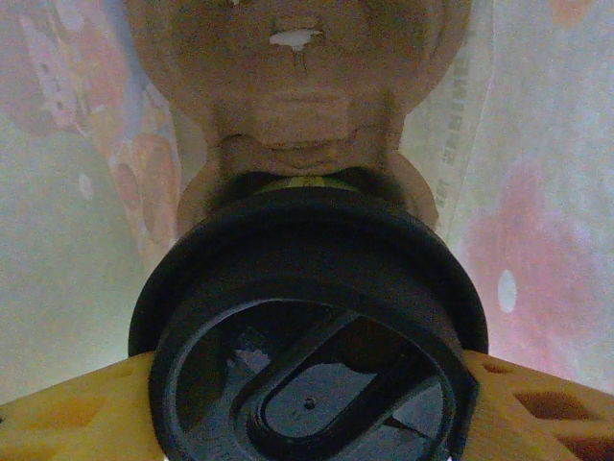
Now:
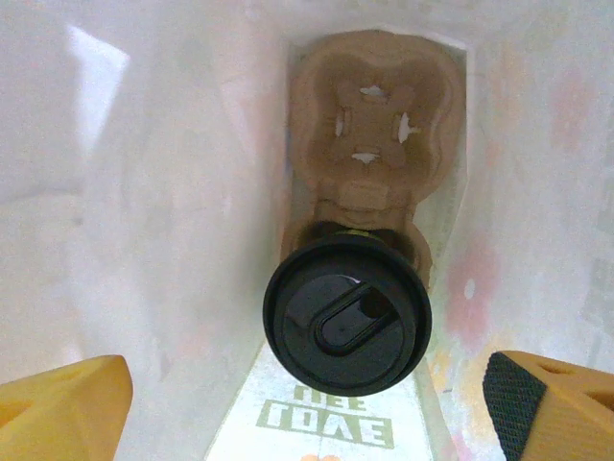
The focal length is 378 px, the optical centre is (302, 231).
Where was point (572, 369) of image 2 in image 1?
on the gripper
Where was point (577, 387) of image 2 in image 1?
on the gripper
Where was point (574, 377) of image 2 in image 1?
on the gripper
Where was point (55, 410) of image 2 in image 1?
on the gripper
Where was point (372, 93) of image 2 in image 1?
out of view
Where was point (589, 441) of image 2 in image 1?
on the gripper
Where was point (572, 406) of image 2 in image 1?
on the gripper
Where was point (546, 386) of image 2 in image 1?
on the gripper
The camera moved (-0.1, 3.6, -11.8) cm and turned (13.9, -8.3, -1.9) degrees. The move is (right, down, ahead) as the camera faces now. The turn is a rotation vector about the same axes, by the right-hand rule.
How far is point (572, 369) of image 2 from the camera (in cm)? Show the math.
Match in image 1: it moves with the camera, so can't triangulate
Depth ≈ 7.8 cm
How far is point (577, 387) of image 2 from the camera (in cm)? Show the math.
Match in image 1: it moves with the camera, so can't triangulate
Depth ≈ 7.0 cm
